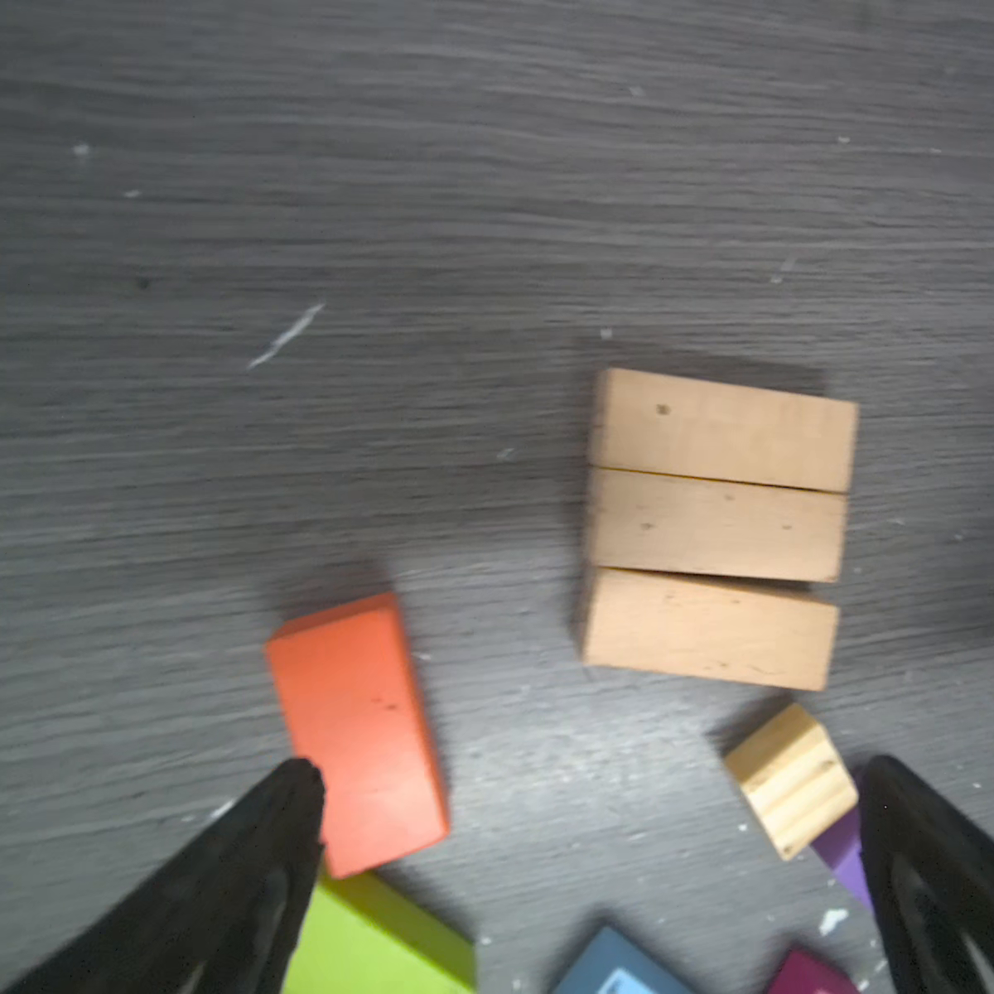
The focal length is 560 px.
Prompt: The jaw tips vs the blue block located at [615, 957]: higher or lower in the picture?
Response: Higher.

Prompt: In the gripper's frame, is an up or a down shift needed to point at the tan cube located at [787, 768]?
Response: Down.

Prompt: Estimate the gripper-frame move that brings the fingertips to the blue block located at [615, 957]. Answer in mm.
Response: 12 millimeters to the right / 101 millimeters down / 24 millimeters forward.

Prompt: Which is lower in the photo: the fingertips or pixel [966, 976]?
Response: Pixel [966, 976].

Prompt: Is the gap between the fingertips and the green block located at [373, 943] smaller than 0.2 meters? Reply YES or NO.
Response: YES.

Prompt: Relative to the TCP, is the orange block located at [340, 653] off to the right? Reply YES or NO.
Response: NO.

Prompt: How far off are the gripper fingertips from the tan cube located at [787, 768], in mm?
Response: 99 millimeters.

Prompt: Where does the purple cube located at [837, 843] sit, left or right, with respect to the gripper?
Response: Right.

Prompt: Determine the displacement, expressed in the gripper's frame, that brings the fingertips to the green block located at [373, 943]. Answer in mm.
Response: 51 millimeters to the left / 75 millimeters down / 16 millimeters forward.

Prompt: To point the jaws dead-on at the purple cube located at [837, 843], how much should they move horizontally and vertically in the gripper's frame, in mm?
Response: 82 millimeters to the right / 86 millimeters down.

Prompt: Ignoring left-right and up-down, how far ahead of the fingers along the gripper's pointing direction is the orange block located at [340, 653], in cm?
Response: 4.1 centimeters.

